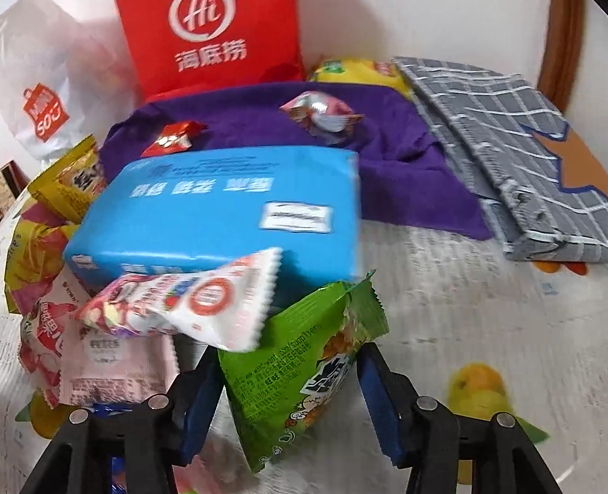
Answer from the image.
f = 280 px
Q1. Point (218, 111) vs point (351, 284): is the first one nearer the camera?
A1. No.

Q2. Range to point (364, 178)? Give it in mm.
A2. 174 mm.

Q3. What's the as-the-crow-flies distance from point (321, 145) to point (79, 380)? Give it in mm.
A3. 257 mm.

